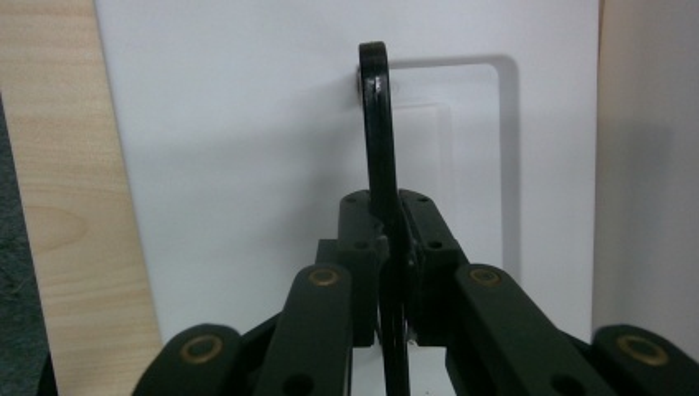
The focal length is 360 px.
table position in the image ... (56, 205)
